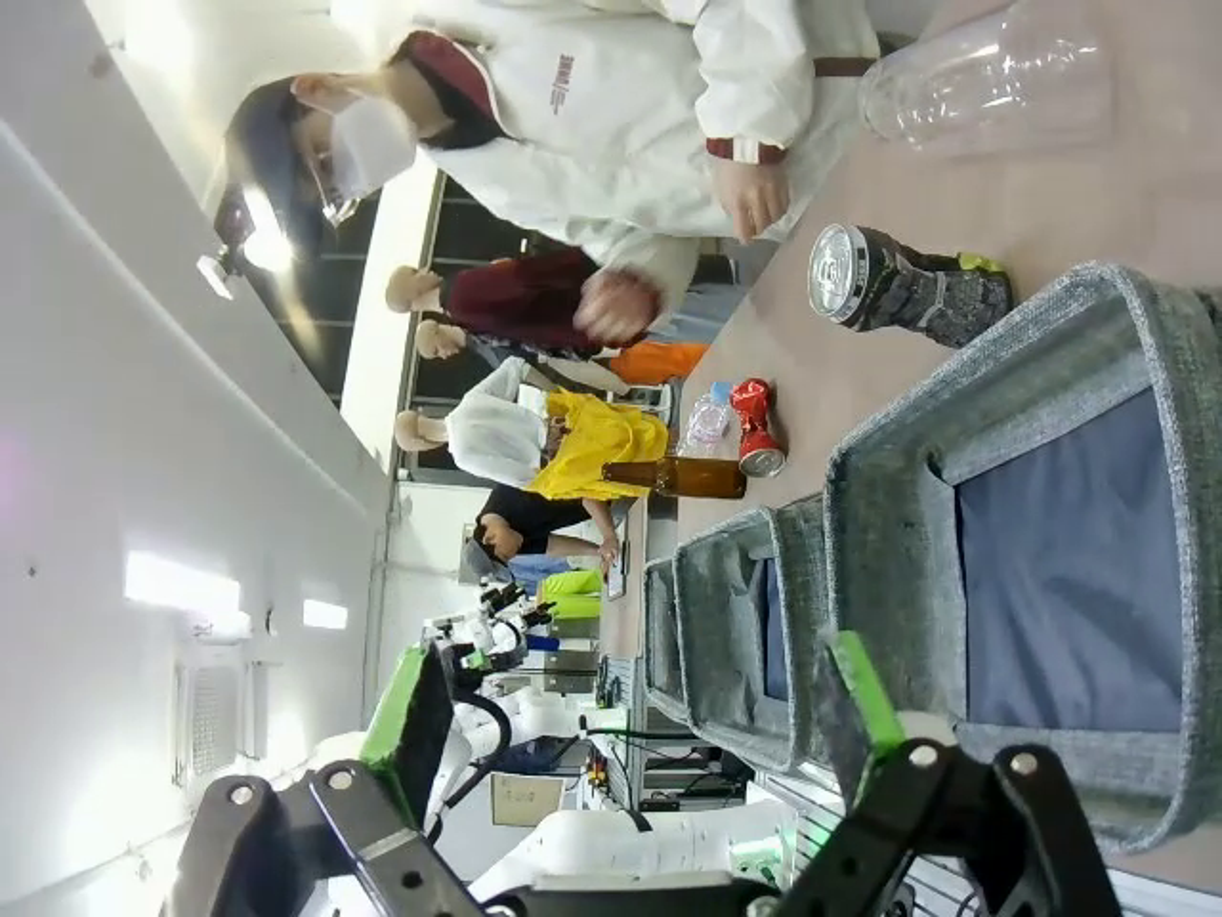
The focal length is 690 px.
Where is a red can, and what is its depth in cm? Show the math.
Location: (760, 457)
Endpoints: (752, 378), (764, 477)
Size in the image = sqrt((764 - 752)^2 + (477 - 378)^2) = 100 px
Physical size ≈ 12.0 cm
Distance = focal length * physical size / size in the image = 690 * 12.0 / 100 = 82.8 cm
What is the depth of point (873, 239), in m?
0.358
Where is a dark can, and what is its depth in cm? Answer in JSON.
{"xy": [871, 281], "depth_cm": 35.3}
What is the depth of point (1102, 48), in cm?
26.5
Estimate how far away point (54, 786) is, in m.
1.451
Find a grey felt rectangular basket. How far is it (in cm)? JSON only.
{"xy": [1110, 335], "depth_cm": 25.9}
